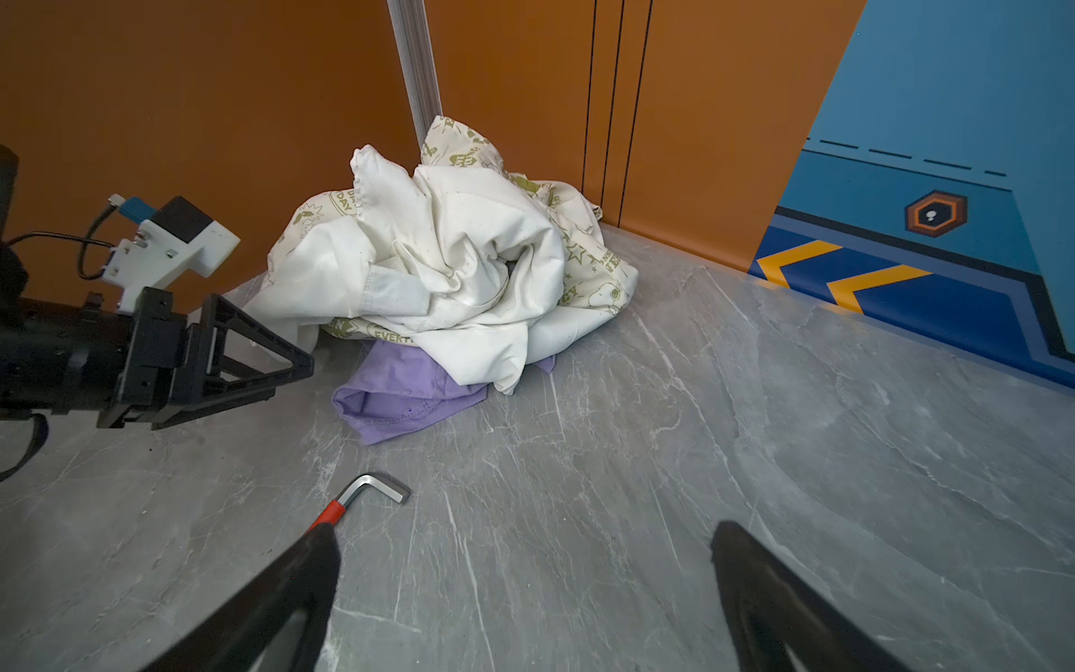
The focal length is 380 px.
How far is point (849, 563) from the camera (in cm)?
27.6
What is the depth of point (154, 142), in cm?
46.2
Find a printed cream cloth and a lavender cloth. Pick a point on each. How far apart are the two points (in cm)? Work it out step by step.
Printed cream cloth: at (464, 264), depth ≈ 33.6 cm
Lavender cloth: at (401, 393), depth ≈ 34.8 cm
Offset in the image plane ≈ 12.5 cm
Depth offset = 34.8 - 33.6 = 1.2 cm
Straight-line distance = sqrt(offset in the image plane^2 + depth offset^2) = sqrt(12.5^2 + 1.2^2) = 12.6 cm
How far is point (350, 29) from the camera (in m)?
0.580
